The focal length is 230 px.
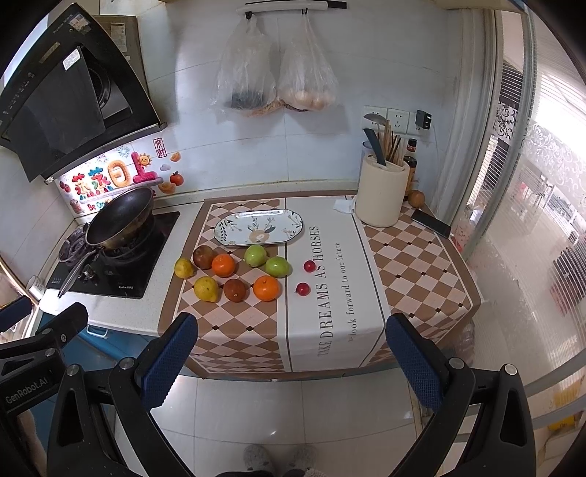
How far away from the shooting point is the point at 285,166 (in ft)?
2.570

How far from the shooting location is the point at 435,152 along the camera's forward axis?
2.341ft

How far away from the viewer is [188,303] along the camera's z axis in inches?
21.01

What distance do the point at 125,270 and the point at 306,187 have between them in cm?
72.6

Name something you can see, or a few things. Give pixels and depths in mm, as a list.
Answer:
- checked cloth [234, 330]: 480 mm
- oval plate [223, 229]: 704 mm

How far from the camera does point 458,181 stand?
25.43 inches

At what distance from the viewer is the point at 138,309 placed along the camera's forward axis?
516 millimetres

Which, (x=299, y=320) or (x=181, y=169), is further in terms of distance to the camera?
(x=181, y=169)

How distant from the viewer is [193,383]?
3.416 ft

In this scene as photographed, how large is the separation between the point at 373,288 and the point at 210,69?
0.801 metres

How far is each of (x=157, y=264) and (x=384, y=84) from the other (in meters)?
0.941

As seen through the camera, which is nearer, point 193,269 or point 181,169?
point 193,269

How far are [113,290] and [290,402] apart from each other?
96.5 cm

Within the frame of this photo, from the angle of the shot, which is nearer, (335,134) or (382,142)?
(382,142)

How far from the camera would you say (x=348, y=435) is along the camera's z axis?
823mm

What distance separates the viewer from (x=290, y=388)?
1035 mm

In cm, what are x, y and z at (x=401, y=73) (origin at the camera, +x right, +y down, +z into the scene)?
(36.5, -58.0, 50.9)

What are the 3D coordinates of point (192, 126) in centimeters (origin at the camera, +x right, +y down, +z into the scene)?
(-34.2, -42.4, 64.0)
